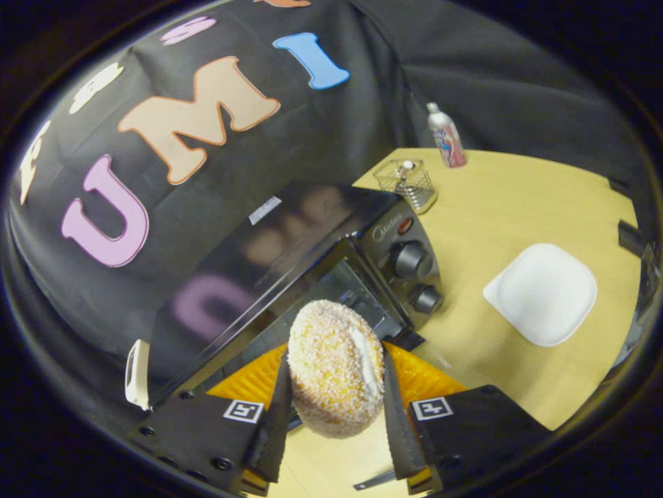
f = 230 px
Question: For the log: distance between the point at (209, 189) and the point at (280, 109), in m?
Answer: About 0.304 meters.

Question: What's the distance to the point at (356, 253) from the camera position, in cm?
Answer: About 14.5 centimeters.

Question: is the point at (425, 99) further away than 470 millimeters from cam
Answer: Yep.

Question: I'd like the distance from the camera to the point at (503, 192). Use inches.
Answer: About 14.0 inches.

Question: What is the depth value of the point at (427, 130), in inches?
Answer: About 28.7 inches.

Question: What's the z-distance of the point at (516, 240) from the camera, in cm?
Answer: About 27.1 centimeters.

